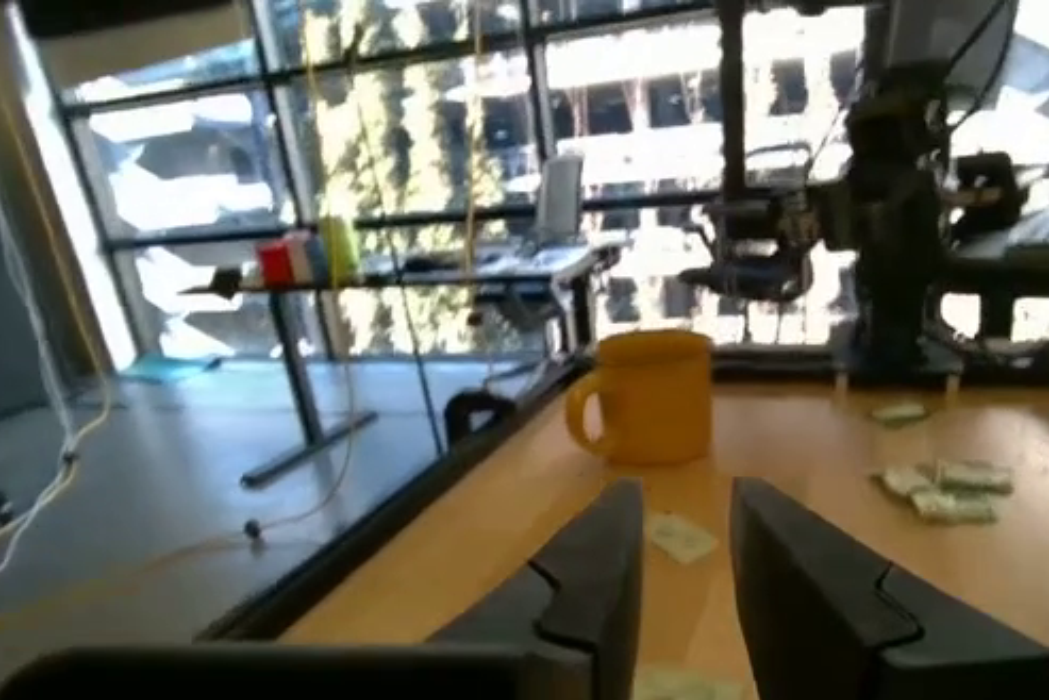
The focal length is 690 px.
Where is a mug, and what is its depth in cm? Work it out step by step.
Pixel: (647, 381)
Edges: (567, 397), (711, 397)
Apparent span = 711 - 567 = 144 px
Physical span ≈ 12.2 cm
Distance = focal length · physical span / apparent span = 690 · 12.2 / 144 = 58.5 cm
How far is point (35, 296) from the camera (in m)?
3.738
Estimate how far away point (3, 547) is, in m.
2.368
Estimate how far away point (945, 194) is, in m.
0.543
